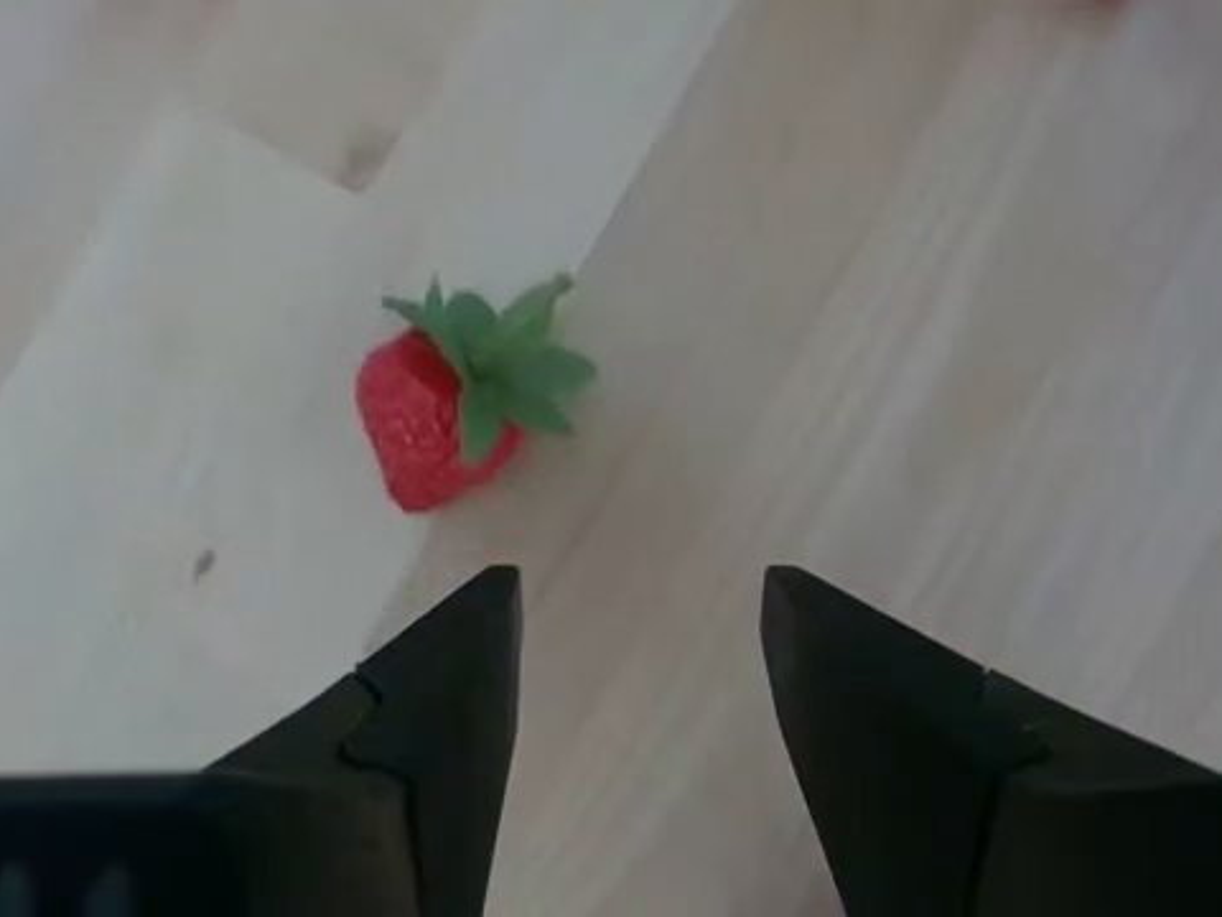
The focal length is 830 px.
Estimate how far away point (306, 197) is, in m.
0.17
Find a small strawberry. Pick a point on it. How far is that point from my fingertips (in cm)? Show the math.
Where the fingertips would meet: pixel (648, 610), depth: about 11.0 cm
Small strawberry: pixel (434, 413), depth: about 13.9 cm
Ahead = object depth - fingertip depth = 13.9 - 11.0 = 2.9 cm
Right of the fingertips: about -3.3 cm
Down from the fingertips: about -2.8 cm
Distance = sqrt(ahead^2 + right^2 + down^2) = sqrt(2.9^2 + (-3.3)^2 + (-2.8)^2) = 5.2 cm
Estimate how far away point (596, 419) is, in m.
0.17
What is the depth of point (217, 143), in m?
0.17
